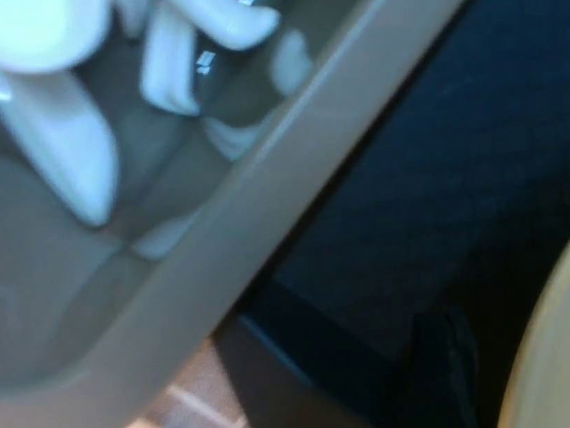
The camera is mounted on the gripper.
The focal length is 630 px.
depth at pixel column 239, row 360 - 0.175 metres
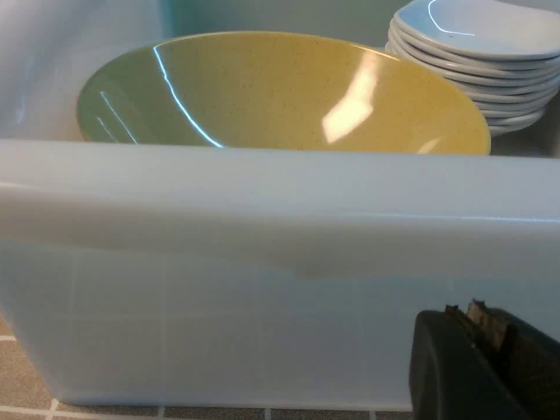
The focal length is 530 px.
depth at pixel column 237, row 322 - 0.188 metres
